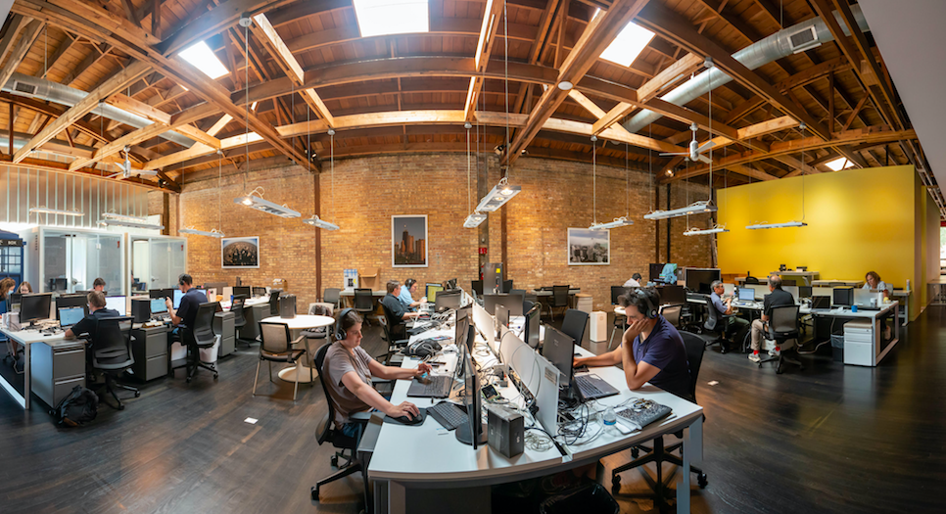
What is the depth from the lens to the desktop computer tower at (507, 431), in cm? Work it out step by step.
Edges: (506, 406), (506, 457)
True size across the view ≈ 24.7 cm
Size in pixels = 457 - 406 = 51 px
Focal length ≈ 340 px
Depth = focal length × true size / size in pixels = 340 × 24.7 / 51 = 164.7 cm
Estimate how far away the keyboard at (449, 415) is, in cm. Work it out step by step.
Edges: (427, 414), (467, 414)
True size across the view ≈ 24.4 cm
Size in pixels = 467 - 427 = 40 px
Depth = focal length × true size / size in pixels = 340 × 24.4 / 40 = 207.4 cm
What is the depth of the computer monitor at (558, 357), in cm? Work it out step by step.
Edges: (563, 332), (559, 385)
True size across the view ≈ 34.3 cm
Size in pixels = √((563 - 559)² + (385 - 332)²) = 53 px
Depth = focal length × true size / size in pixels = 340 × 34.3 / 53 = 220.0 cm
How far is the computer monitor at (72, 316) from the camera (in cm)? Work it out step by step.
Edges: (58, 315), (84, 315)
True size across the view ≈ 35.2 cm
Size in pixels = 84 - 58 = 26 px
Depth = focal length × true size / size in pixels = 340 × 35.2 / 26 = 460.3 cm
